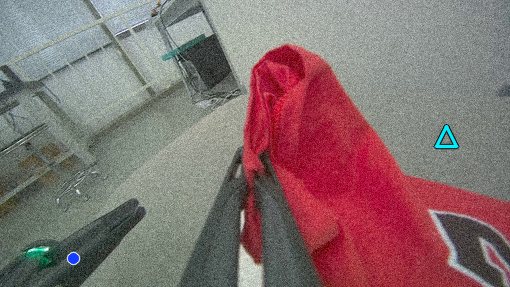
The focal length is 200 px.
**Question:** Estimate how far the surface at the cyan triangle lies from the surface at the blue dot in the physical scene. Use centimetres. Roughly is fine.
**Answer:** Somewhere around 36 cm.

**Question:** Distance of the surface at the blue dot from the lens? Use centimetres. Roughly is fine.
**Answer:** About 13 cm.

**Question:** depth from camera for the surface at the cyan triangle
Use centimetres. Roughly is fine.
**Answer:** Estimated at 21 cm.

